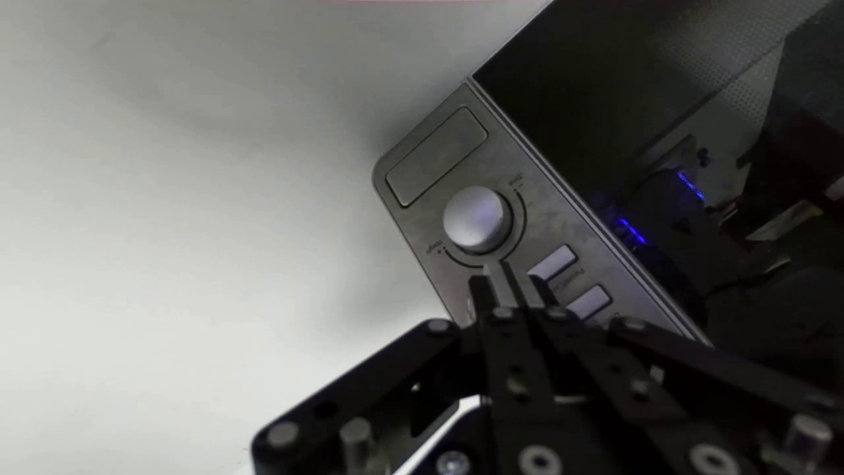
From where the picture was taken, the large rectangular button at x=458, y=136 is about 24 cm away.
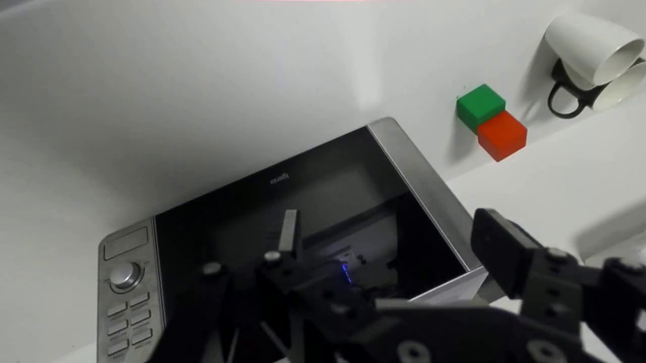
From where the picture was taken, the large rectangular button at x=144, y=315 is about 39 cm away.
